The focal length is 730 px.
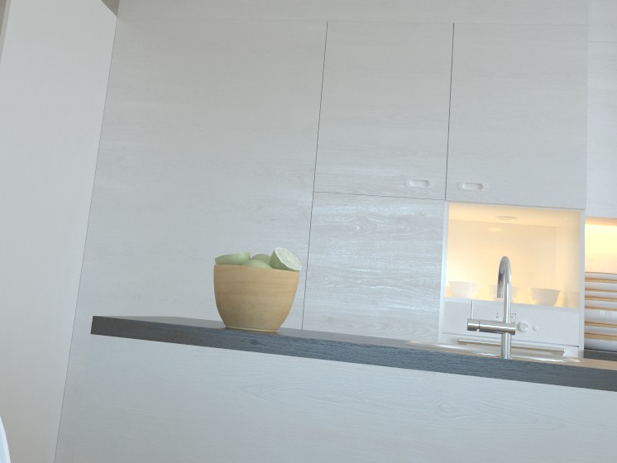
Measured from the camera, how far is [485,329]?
1.57 m

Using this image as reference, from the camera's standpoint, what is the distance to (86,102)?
341cm

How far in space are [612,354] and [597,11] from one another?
5.32 feet

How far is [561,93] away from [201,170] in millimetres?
1707

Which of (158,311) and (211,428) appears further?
(158,311)

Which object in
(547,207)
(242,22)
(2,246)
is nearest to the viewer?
(2,246)

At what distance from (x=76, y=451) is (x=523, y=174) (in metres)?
2.37

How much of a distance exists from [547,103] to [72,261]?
2315 mm

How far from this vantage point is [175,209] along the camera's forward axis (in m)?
3.51

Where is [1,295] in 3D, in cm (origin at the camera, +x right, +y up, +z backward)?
(-120, -25, -284)

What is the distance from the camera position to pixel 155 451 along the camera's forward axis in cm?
158

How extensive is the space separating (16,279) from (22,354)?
33cm

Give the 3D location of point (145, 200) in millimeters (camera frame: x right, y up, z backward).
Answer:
(-797, 150, -3535)

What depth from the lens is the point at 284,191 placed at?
345 centimetres

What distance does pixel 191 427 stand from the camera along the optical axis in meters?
1.57

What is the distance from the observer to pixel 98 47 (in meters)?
3.49

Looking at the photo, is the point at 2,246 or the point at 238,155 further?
the point at 238,155

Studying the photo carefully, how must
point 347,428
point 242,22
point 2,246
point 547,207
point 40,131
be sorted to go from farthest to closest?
point 242,22 > point 547,207 > point 40,131 > point 2,246 > point 347,428

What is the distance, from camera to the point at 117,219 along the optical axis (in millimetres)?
3541

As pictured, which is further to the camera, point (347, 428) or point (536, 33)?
point (536, 33)

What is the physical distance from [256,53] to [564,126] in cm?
148

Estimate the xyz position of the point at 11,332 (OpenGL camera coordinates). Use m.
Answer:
(-1.20, -0.41, -2.95)

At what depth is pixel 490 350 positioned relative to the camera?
2017 millimetres
